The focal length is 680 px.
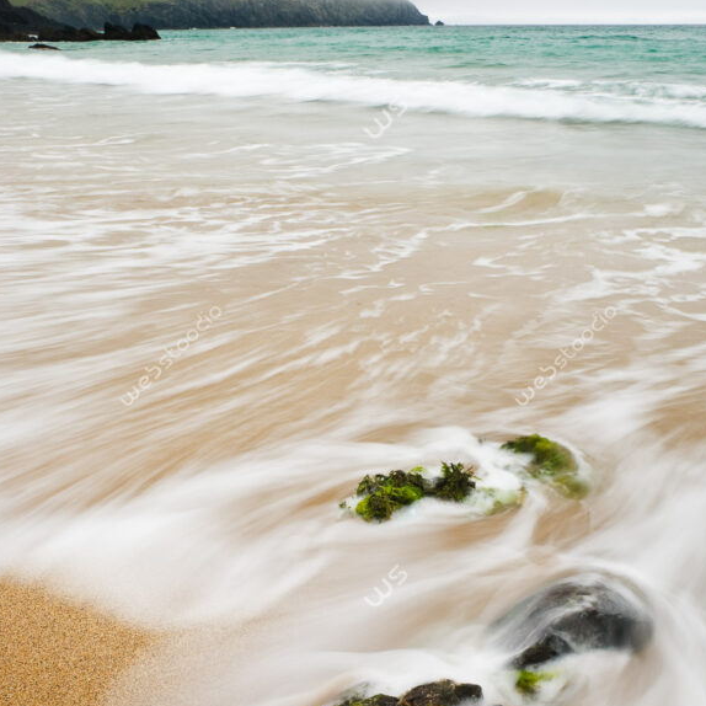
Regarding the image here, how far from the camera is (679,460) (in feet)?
8.64

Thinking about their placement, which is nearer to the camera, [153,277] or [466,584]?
[466,584]

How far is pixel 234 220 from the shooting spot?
19.1 feet

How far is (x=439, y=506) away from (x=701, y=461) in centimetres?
110

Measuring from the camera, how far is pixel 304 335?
3.63 metres

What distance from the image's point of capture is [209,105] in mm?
16277

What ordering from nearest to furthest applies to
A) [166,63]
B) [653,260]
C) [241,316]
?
[241,316], [653,260], [166,63]

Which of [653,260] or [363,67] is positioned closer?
[653,260]

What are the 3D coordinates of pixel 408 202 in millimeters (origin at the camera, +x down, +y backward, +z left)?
(-1448, -6477, -538)

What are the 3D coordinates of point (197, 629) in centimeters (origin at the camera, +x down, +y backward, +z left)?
(76, -186, 43)

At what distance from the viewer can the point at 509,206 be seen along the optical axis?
6366mm

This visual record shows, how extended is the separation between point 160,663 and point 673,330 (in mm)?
3161

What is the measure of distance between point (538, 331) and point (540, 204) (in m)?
3.07

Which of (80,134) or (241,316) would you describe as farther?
(80,134)

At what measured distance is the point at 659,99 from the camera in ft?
46.4

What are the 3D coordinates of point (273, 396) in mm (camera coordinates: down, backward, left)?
(196, -3046, 356)

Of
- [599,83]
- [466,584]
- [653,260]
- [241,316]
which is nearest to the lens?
[466,584]

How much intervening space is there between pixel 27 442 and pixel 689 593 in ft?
8.10

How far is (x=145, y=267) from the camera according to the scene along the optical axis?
4679 mm

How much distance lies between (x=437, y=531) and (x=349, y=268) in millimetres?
2716

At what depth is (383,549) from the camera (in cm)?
219

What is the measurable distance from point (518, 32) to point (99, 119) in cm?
6152

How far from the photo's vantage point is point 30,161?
8.28 m
